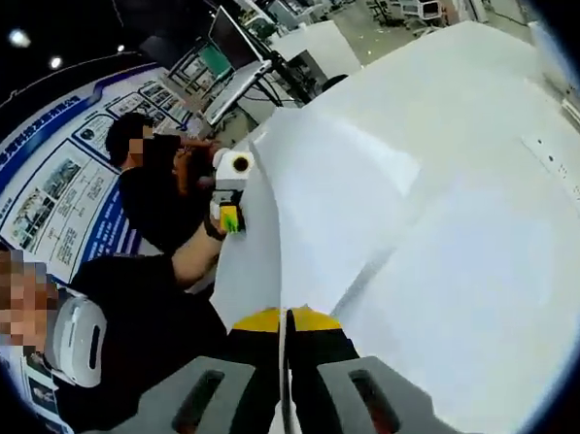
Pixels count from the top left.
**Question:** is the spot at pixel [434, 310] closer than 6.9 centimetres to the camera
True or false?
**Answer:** False

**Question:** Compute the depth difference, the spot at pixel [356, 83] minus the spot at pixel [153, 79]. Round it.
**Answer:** Roughly -226 centimetres

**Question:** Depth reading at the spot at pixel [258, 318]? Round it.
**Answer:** Roughly 9 centimetres

